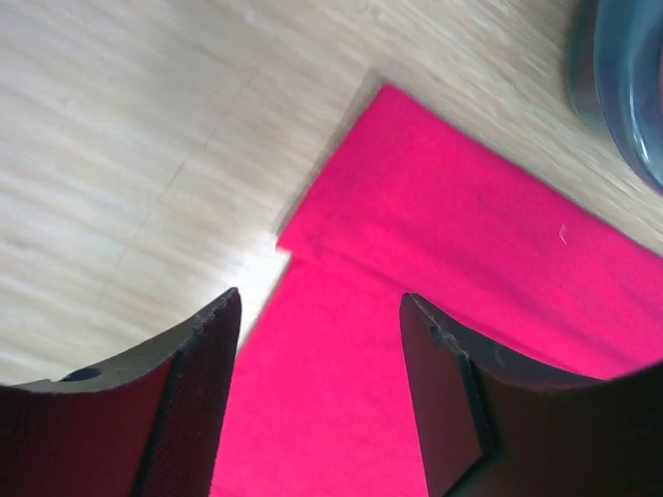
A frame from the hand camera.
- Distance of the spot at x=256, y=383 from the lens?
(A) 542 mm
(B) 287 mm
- B
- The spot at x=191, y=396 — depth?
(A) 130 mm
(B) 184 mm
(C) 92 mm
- C
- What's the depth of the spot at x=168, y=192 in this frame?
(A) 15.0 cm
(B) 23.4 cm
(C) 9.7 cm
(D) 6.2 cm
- B
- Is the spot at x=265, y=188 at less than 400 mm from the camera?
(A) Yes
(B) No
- A
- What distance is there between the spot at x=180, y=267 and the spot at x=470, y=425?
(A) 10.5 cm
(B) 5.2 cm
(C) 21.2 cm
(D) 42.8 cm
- C
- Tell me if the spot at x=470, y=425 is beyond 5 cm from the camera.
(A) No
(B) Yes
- B
